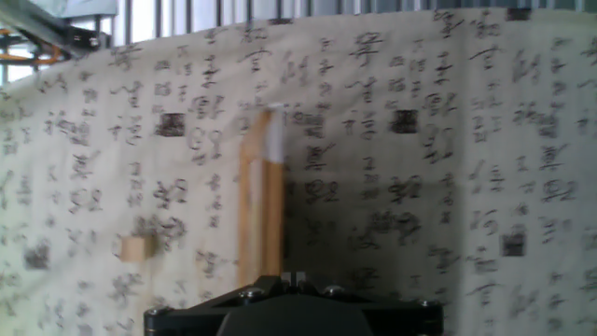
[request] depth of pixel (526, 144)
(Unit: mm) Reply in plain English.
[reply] The camera is 557 mm from pixel (526, 144).
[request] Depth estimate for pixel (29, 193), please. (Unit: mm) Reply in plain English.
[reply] Depth: 547 mm.
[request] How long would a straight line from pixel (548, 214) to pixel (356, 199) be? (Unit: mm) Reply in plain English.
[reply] About 252 mm apart.
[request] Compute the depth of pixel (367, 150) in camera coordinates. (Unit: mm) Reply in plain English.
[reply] It's 554 mm away.
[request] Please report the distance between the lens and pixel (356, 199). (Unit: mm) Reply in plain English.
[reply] Roughly 552 mm from the viewpoint.
